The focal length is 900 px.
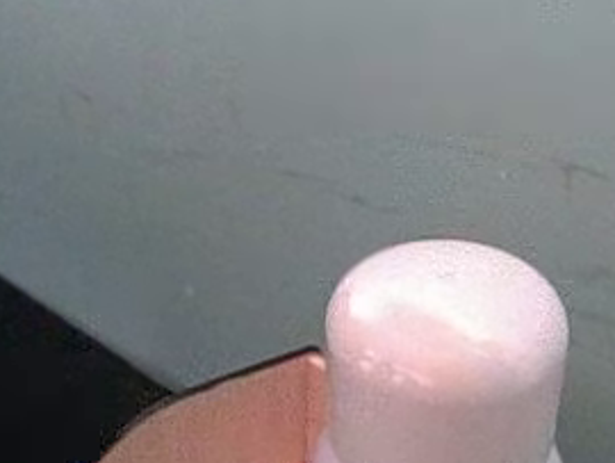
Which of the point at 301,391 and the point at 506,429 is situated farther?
the point at 301,391

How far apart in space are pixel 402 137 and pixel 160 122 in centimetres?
20.7

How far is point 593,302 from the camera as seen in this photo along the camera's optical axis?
361 millimetres

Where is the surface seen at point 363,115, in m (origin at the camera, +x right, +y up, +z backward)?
(0.028, 0.057, -0.439)

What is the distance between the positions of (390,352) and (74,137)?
1.930 ft

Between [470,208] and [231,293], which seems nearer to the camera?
[470,208]

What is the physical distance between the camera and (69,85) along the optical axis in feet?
2.146

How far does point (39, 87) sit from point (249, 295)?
26.1cm

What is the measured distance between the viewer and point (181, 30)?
537 mm

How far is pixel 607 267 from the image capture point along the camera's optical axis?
35.2 centimetres

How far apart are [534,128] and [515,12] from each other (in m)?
0.048

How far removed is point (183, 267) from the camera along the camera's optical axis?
1.950 ft

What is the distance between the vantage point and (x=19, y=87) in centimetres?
71.4

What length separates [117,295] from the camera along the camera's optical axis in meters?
0.671

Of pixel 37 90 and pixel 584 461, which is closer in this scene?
pixel 584 461

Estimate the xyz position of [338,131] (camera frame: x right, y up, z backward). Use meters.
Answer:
(0.016, 0.051, -0.456)

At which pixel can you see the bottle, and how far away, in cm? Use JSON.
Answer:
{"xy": [436, 379], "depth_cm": 10.9}

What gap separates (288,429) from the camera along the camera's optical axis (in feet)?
1.262
